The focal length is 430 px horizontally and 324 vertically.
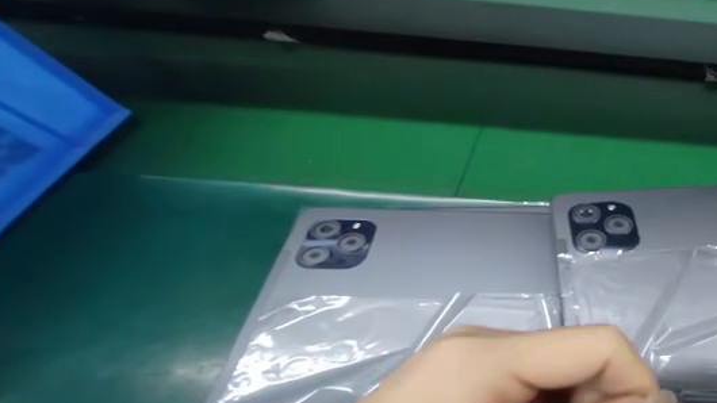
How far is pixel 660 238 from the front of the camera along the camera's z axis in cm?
20.4

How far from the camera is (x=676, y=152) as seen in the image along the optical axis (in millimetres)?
385

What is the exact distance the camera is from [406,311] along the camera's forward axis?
0.27 m

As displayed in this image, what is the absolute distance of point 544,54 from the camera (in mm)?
563

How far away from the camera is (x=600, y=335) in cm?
9.5

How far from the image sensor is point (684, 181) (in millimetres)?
357

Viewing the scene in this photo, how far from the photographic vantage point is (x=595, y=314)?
0.19m

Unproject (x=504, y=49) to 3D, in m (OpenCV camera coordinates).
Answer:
(0.168, -0.270, 0.587)

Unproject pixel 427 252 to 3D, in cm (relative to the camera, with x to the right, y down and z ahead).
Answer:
(3.5, 4.1, 29.0)

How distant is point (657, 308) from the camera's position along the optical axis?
0.18 m

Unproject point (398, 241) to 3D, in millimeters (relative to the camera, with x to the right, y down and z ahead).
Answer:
(19, 32, 303)

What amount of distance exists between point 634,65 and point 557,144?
22.5cm

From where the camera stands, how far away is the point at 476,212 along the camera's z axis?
0.30 m
